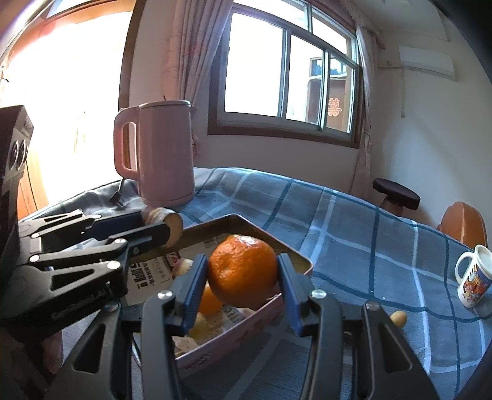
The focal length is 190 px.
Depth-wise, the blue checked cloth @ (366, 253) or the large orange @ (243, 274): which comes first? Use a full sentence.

Between the blue checked cloth @ (366, 253) and the large orange @ (243, 274), the one that comes first in depth is the large orange.

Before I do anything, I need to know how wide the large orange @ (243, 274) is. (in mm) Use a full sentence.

The large orange @ (243, 274) is roughly 41 mm across.

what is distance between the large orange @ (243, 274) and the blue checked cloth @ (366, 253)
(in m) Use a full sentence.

The straight-line distance between the large orange @ (243, 274) and the blue checked cloth @ (366, 253) is 0.28 m.

